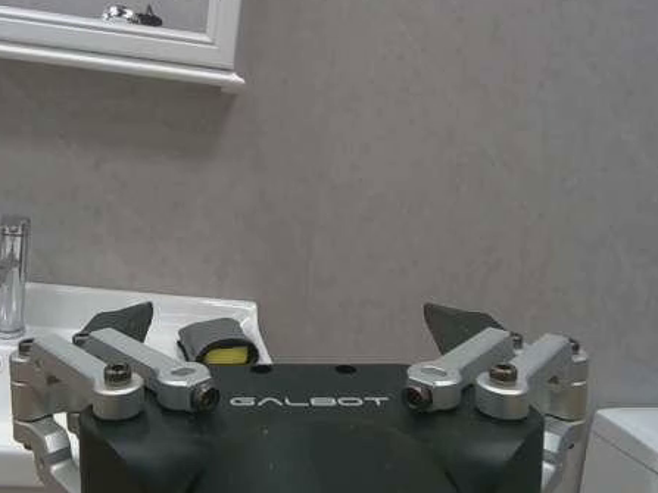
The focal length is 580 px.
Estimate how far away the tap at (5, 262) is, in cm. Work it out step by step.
True size ≈ 19.9 cm
Edges: (1, 337), (8, 215)
Apparent size = √((8 - 1)² + (337 - 215)²) = 122 px
Depth = focal length × true size / apparent size = 580 × 19.9 / 122 = 94.6 cm
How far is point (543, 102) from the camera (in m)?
1.081
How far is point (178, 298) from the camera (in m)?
1.014
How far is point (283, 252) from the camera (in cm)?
104.2
